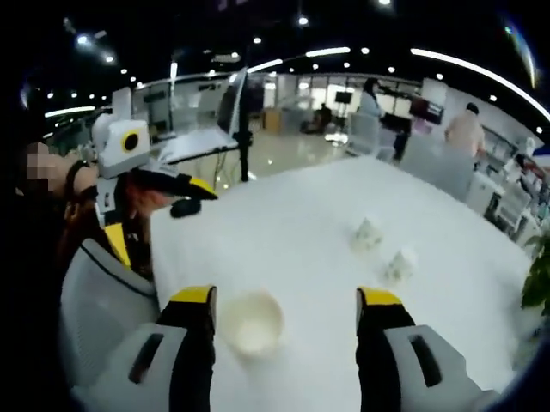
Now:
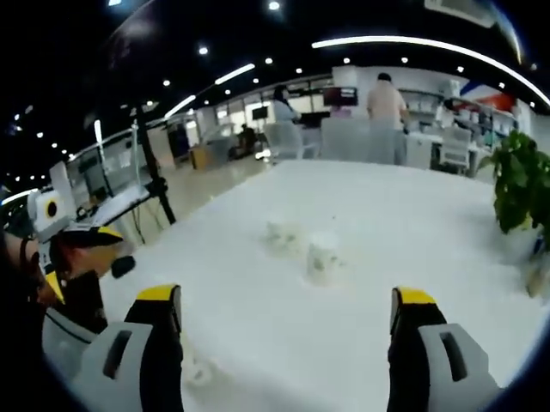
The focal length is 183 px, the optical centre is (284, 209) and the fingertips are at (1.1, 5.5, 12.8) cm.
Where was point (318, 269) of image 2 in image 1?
[394, 278]
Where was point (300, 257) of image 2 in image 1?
[377, 260]
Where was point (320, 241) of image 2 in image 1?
[406, 255]
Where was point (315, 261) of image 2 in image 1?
[395, 270]
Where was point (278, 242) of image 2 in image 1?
[365, 241]
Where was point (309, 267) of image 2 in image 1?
[387, 273]
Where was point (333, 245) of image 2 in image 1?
[413, 262]
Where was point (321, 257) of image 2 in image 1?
[402, 269]
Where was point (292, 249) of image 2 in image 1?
[372, 251]
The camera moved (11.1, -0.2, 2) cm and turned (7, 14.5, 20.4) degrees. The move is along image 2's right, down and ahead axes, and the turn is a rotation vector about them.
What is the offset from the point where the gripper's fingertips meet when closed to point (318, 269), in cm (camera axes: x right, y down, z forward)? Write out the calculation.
Same point in image 1: (394, 278)
Lens distortion: too large to triangulate
Estimated depth ≈ 28.3 cm
Right of the camera ≈ 5.5 cm
Down from the camera ≈ 9.9 cm
Offset = (right, down, depth) - fingertips = (5.5, 9.9, 28.3) - (1.1, 5.5, 12.8) = (4.4, 4.4, 15.5) cm
Is that point where the fingertips would close? no
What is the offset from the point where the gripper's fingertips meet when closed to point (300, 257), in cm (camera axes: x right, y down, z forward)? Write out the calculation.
Same point in image 1: (377, 260)
Lens distortion: too large to triangulate
Estimated depth ≈ 36.3 cm
Right of the camera ≈ 3.2 cm
Down from the camera ≈ 9.9 cm
Offset = (right, down, depth) - fingertips = (3.2, 9.9, 36.3) - (1.1, 5.5, 12.8) = (2.1, 4.4, 23.5) cm
Is that point where the fingertips would close? no
